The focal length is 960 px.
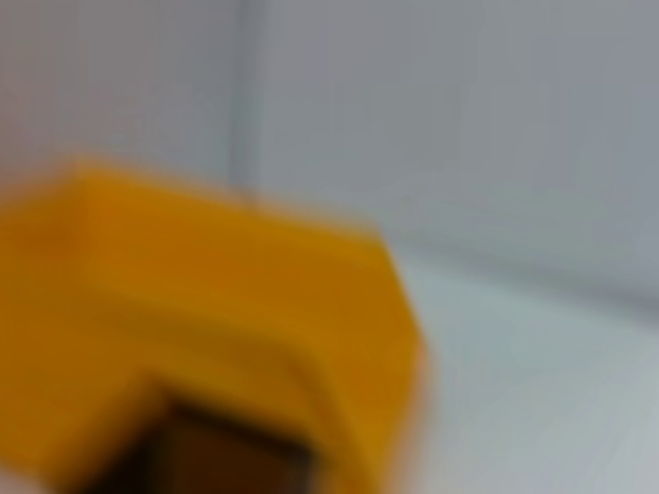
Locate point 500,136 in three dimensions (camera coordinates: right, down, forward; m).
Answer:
(0.141, -0.092, 0.801)

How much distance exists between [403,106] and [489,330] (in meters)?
0.21

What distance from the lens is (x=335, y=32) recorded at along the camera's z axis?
2.683ft

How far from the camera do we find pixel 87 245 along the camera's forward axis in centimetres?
55.6

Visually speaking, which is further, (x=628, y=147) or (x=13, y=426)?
(x=628, y=147)

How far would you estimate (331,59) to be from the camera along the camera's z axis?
0.83 metres

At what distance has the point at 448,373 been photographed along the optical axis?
2.197 ft

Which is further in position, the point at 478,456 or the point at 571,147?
the point at 571,147

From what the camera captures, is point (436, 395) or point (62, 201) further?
point (436, 395)

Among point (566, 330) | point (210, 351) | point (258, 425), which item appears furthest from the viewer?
point (566, 330)

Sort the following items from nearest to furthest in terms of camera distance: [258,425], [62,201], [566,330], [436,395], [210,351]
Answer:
[258,425] < [210,351] < [62,201] < [436,395] < [566,330]

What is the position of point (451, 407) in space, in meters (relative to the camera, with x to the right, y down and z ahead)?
(0.079, 0.105, 0.627)

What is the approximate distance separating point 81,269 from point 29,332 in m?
0.10

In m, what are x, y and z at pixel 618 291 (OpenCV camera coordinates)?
(0.241, 0.037, 0.809)

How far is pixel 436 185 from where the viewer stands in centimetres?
83.1

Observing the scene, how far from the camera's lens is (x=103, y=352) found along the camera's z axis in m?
0.45

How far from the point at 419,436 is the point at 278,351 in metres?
0.21

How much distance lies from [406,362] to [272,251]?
9.9cm

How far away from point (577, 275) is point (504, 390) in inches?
7.77

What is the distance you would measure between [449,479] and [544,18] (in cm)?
38.7

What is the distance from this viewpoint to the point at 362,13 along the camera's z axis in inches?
31.67

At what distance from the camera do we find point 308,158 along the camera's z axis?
863 mm

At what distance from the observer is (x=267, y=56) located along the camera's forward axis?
0.84m
